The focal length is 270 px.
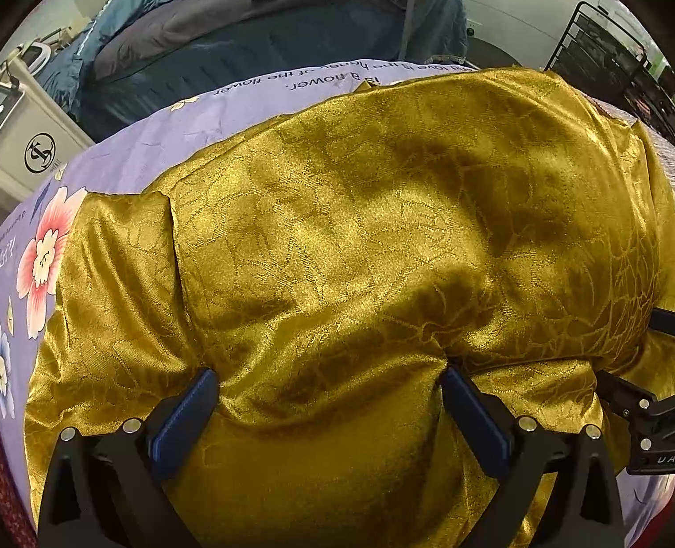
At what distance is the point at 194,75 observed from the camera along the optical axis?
0.607 metres

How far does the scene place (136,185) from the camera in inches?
7.31

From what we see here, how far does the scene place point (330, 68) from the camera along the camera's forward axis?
0.219m

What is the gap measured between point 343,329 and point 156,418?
2.88 inches

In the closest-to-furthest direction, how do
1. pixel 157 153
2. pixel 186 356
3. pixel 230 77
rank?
pixel 186 356 → pixel 157 153 → pixel 230 77

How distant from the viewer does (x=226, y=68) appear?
1.911ft

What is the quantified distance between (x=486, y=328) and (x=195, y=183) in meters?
0.142

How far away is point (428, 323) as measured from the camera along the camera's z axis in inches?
3.99

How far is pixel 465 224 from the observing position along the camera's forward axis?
0.103m

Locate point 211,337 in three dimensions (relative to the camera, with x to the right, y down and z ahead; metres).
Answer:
(-0.052, 0.026, 0.103)

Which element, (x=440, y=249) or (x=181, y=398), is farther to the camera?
(x=440, y=249)

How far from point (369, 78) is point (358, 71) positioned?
0.055 ft

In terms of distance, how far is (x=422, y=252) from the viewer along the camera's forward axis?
0.331ft

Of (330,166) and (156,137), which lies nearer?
(330,166)

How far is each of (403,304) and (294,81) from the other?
23.6 centimetres

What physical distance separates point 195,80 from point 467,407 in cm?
101.5

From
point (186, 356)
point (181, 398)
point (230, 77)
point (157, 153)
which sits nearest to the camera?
point (181, 398)

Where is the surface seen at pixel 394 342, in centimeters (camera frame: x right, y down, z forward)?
(2.2, 2.6, 10.1)

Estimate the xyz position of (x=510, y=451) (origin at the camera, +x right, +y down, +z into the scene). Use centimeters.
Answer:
(5.0, 4.9, 5.3)

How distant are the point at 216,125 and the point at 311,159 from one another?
15.8 cm

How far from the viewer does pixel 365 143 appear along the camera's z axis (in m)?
0.102

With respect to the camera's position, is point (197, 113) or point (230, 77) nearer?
point (197, 113)

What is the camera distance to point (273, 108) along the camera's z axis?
197mm
